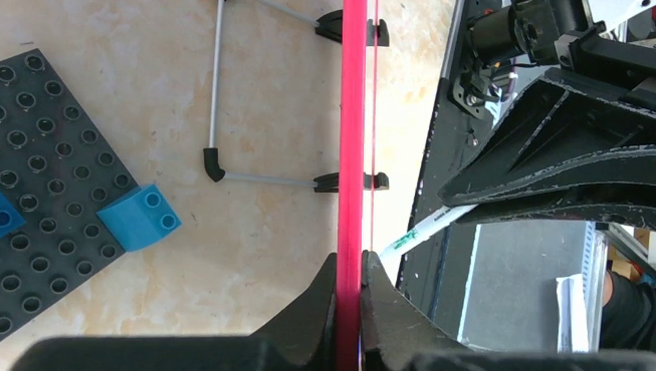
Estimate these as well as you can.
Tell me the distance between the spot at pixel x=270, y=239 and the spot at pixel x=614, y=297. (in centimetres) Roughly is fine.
92 cm.
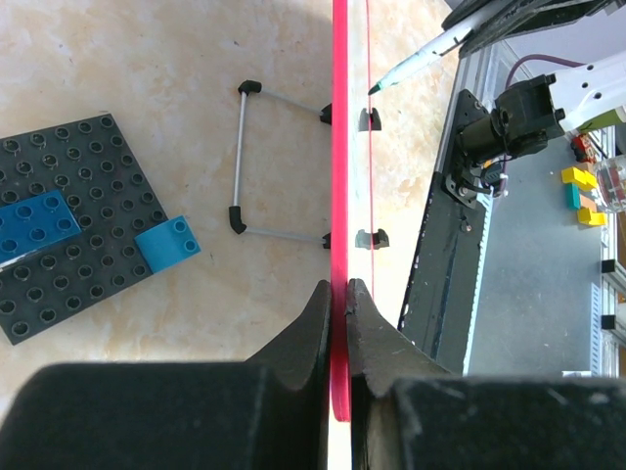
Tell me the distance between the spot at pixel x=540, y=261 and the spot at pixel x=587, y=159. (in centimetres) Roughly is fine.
35 cm.
